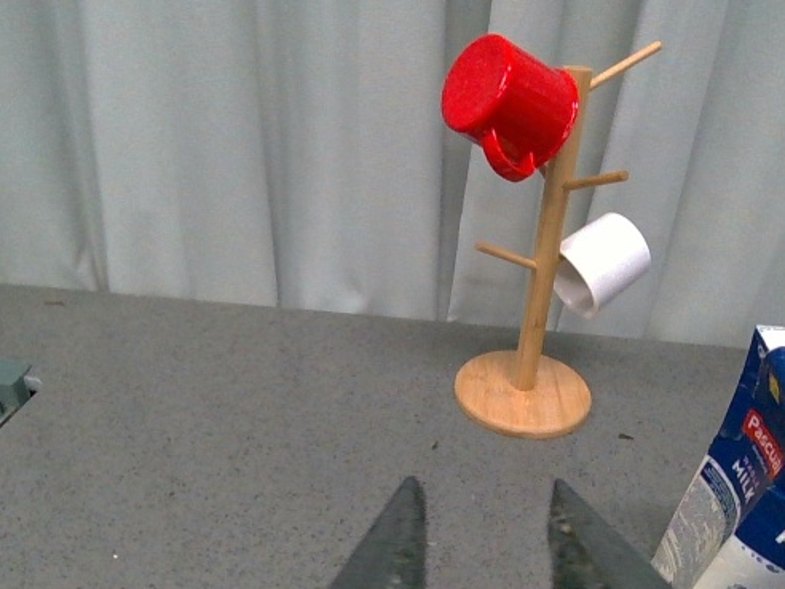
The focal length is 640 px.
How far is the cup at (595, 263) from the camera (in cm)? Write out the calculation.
True size ≈ 9.1 cm
Edges: (559, 294), (637, 228)
Size in pixels = √((637 - 559)² + (294 - 228)²) = 102 px
Depth = focal length · true size / size in pixels = 640 · 9.1 / 102 = 57.1 cm
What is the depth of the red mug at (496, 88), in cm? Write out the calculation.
True size ≈ 9.3 cm
Edges: (461, 53), (558, 148)
Size in pixels = √((558 - 461)² + (148 - 53)²) = 136 px
Depth = focal length · true size / size in pixels = 640 · 9.3 / 136 = 43.8 cm
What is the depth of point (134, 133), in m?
0.648
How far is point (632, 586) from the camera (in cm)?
7.4
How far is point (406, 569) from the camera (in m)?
0.077
